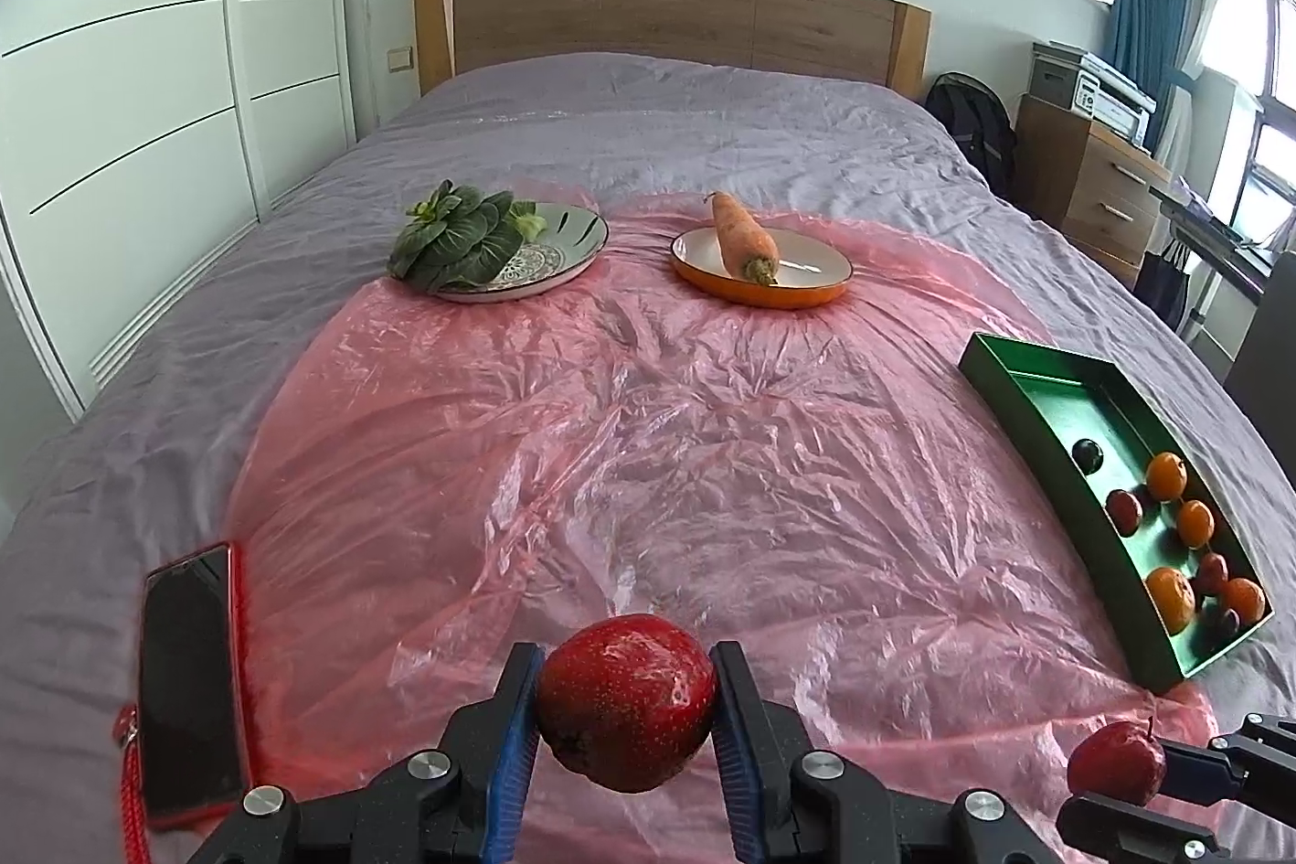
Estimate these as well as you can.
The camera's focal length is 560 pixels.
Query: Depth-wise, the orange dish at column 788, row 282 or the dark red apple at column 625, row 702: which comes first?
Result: the dark red apple
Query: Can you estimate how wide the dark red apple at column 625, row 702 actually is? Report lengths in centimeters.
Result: 3.5 cm
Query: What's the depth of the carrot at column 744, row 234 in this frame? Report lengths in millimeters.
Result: 434 mm
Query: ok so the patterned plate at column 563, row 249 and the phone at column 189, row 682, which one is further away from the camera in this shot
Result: the patterned plate
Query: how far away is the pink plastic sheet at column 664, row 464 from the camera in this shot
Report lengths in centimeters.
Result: 30.4 cm
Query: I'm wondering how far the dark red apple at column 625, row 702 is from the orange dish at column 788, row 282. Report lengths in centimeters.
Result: 46.2 cm
